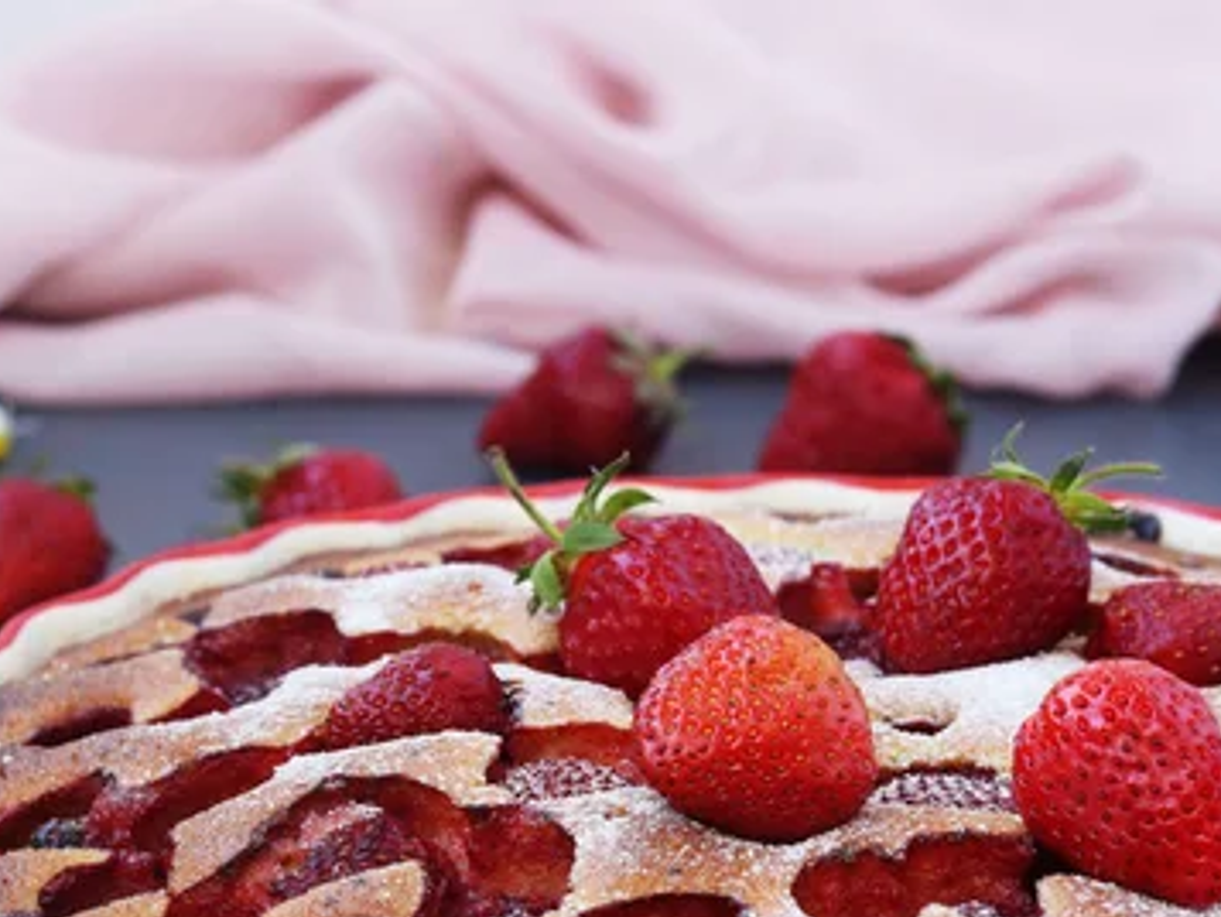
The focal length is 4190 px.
> Determine whether the whole strawberry at pixel (993, 566) is narrower than 1.3 cm.
No.
> Along whichever side is longest, how long is the whole strawberry at pixel (993, 566)?
5.0 cm.
> The strawberry tart at pixel (822, 819) and the whole strawberry at pixel (993, 566): distance?
6.6 cm.
